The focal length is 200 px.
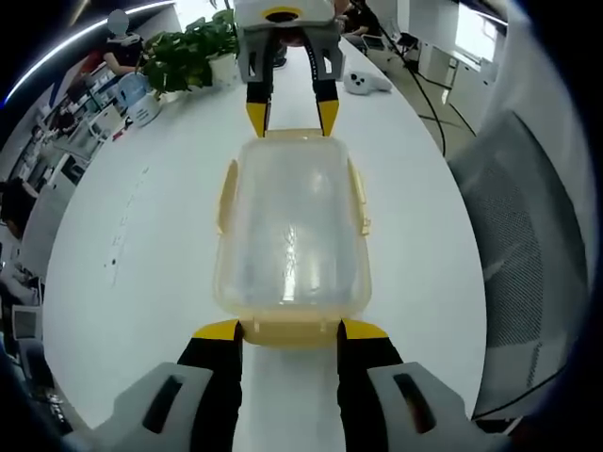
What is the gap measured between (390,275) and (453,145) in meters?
1.983

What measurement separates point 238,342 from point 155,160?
0.442 meters

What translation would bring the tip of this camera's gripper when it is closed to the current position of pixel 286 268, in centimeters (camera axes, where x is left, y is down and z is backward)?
(0.8, -1.2, -6.4)

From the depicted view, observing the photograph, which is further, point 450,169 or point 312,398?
point 450,169

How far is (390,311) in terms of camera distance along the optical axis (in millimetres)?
185

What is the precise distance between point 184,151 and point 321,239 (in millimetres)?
340

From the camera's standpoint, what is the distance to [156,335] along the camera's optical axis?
0.612 feet

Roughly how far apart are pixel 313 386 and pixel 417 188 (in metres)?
0.288

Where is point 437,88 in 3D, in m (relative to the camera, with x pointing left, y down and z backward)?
(-2.204, -2.211, -1.941)

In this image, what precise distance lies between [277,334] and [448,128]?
7.850 ft

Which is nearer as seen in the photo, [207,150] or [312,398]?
[312,398]

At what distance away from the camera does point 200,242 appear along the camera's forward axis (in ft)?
0.795

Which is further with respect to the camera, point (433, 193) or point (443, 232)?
point (433, 193)

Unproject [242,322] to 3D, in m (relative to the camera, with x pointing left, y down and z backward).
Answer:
(0.032, 0.055, -0.106)

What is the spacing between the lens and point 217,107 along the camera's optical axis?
413 millimetres

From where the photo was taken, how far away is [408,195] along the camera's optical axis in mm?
247

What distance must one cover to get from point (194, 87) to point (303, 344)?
0.745 meters

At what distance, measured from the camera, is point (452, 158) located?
0.266m

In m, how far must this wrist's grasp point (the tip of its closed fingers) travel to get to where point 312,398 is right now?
0.127

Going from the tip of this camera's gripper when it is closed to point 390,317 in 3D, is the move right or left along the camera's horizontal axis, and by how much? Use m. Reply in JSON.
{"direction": "right", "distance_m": 0.102}

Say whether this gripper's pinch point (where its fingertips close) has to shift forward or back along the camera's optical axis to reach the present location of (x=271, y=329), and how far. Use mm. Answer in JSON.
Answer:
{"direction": "back", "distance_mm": 18}

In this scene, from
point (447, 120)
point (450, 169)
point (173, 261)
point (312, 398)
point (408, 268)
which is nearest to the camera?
point (312, 398)

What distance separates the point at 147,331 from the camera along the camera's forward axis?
0.189 m

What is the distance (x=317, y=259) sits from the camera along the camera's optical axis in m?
0.190

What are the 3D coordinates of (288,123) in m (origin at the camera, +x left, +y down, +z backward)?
(0.016, -0.197, -0.339)

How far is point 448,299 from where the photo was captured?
0.178m

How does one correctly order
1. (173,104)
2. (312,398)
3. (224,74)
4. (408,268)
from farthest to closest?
1. (173,104)
2. (224,74)
3. (408,268)
4. (312,398)
